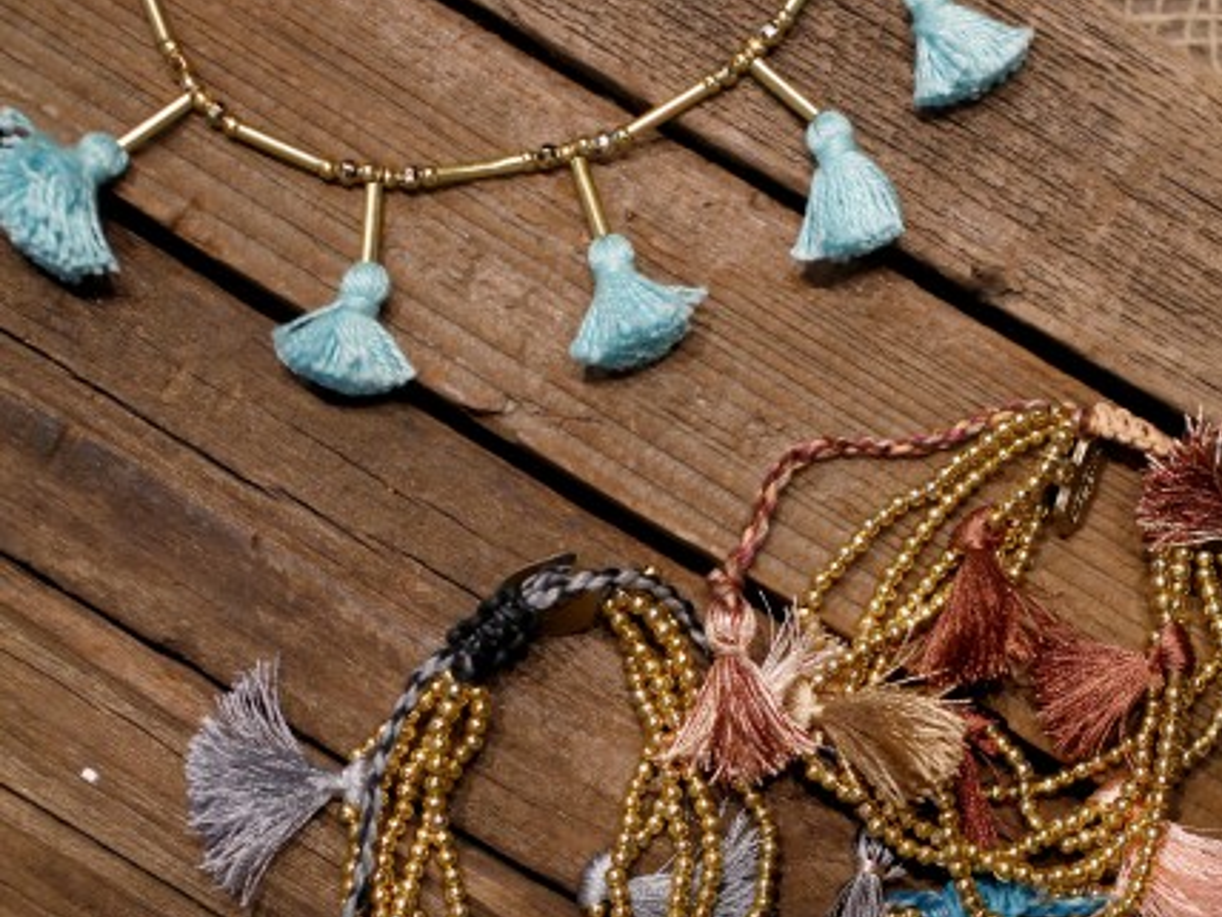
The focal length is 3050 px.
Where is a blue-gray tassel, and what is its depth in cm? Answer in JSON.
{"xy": [252, 784], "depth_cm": 38.2}
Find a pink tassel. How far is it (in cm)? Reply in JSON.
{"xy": [746, 701], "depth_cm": 38.2}
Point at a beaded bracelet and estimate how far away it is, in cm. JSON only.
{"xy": [1009, 632], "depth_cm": 38.6}
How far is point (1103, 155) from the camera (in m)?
0.40
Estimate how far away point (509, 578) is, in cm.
38.7
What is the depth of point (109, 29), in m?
0.39
